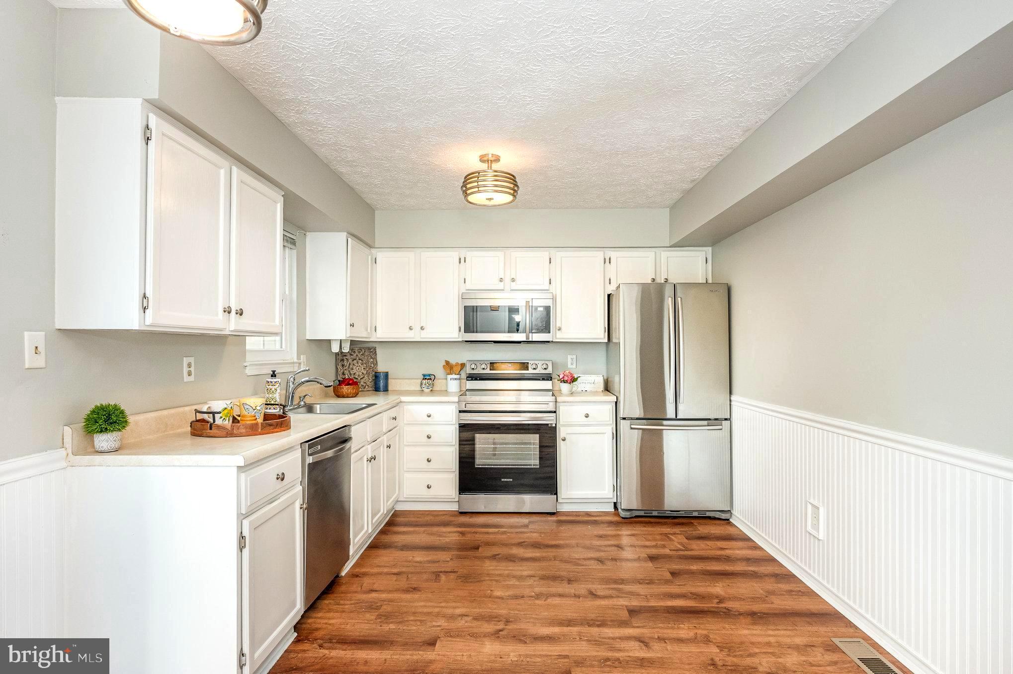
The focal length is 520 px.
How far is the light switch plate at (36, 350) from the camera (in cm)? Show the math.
Edge pixels: (34, 331), (35, 369)
Actual size: about 12.4 cm
Size in pixels = sqrt((35 - 34)^2 + (369 - 331)^2) = 38 px
Distance from the camera = focal length * actual size / size in pixels = 520 * 12.4 / 38 = 169.7 cm
